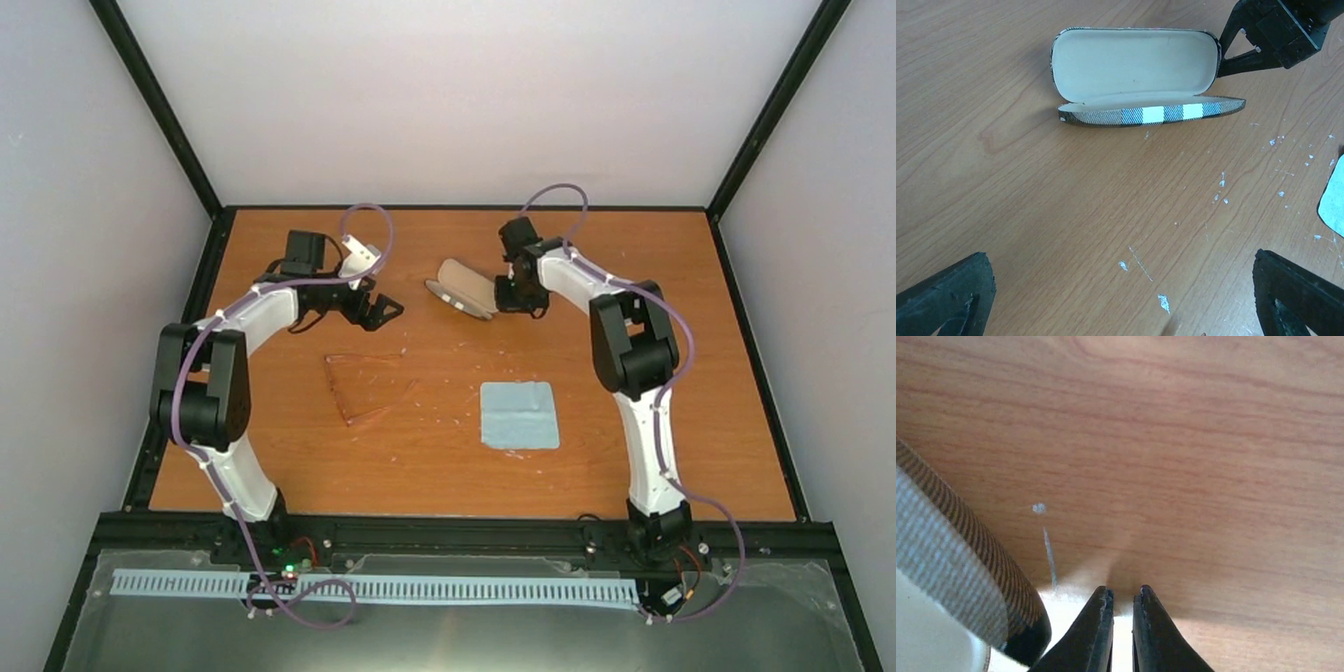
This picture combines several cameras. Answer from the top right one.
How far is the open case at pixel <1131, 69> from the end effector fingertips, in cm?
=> Something like 20.2cm.
